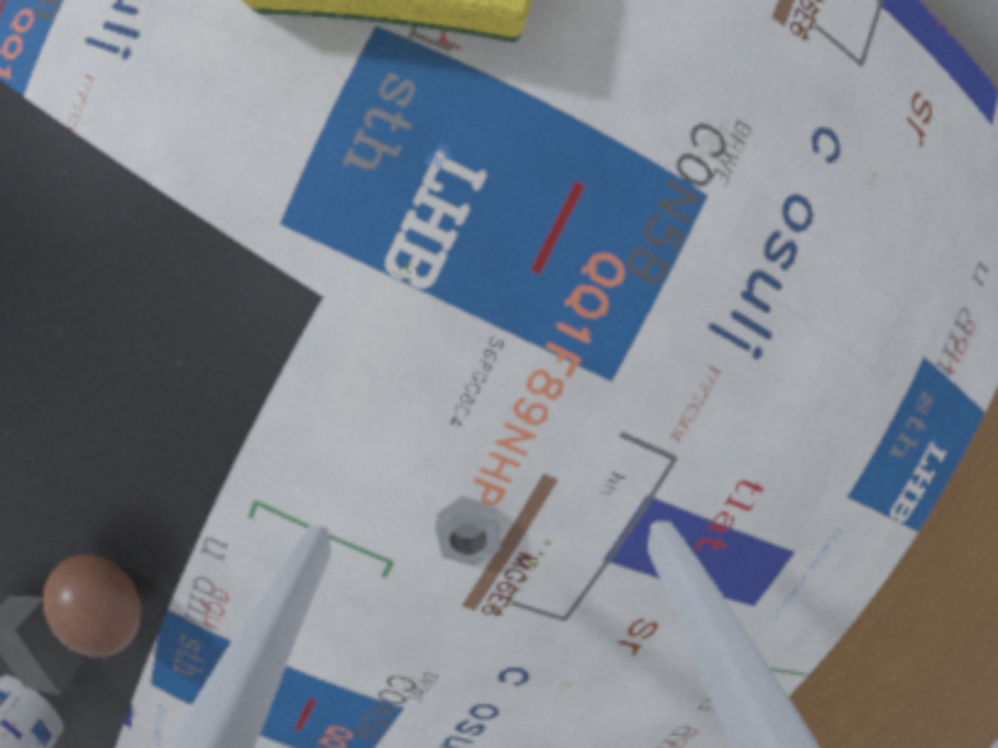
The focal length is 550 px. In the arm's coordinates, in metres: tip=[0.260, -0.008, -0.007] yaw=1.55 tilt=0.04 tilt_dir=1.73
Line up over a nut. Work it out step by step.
Nut: at (475, 543)
Going straight down, the gripper lands at: (480, 433)
Error right in the picture ≈ -0.003 m
Error up in the picture ≈ -0.051 m
Picture right, in the arm's axes = (cos(yaw), sin(yaw)) = (cos(1.55), sin(1.55)) = (0.021, 1.000)
Picture up, in the arm's axes = (-sin(yaw), cos(yaw)) = (-1.000, 0.021)
Move = error right · picture right + error up · picture up = -0.003 · (0.021, 1.000) + (-0.051) · (-1.000, 0.021) = (0.051, -0.004) m
New position = tip + move = (0.260, -0.008) + (0.051, -0.004) = (0.311, -0.012) m
Distance to move = √(0.051² + (-0.004)²) = 0.051 m
Already lined up (within 0.02 m)? 0.051 ≥ 0.02, so no
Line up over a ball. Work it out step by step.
Ball: at (91, 605)
Going straight down, the gripper lands at: (480, 433)
Error right in the picture ≈ -0.190 m
Error up in the picture ≈ -0.077 m
Picture right, in the arm's axes = (cos(yaw), sin(yaw)) = (cos(1.55), sin(1.55)) = (0.021, 1.000)
Picture up, in the arm's axes = (-sin(yaw), cos(yaw)) = (-1.000, 0.021)
Move = error right · picture right + error up · picture up = -0.190 · (0.021, 1.000) + (-0.077) · (-1.000, 0.021) = (0.073, -0.192) m
New position = tip + move = (0.260, -0.008) + (0.073, -0.192) = (0.333, -0.200) m
Distance to move = √(0.073² + (-0.192)²) = 0.205 m
Already lined up (within 0.02 m)? 0.205 ≥ 0.02, so no
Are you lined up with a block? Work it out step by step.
Block: at (33, 644)
Going straight down, the gripper lands at: (480, 433)
Error right in the picture ≈ -0.279 m
Error up in the picture ≈ -0.140 m
Picture right, in the arm's axes = (cos(yaw), sin(yaw)) = (cos(1.55), sin(1.55)) = (0.021, 1.000)
Picture up, in the arm's axes = (-sin(yaw), cos(yaw)) = (-1.000, 0.021)
Move = error right · picture right + error up · picture up = -0.279 · (0.021, 1.000) + (-0.140) · (-1.000, 0.021) = (0.134, -0.282) m
New position = tip + move = (0.260, -0.008) + (0.134, -0.282) = (0.394, -0.290) m
Distance to move = √(0.134² + (-0.282)²) = 0.312 m
Lined up (within 0.02 m)? 0.312 ≥ 0.02, so no
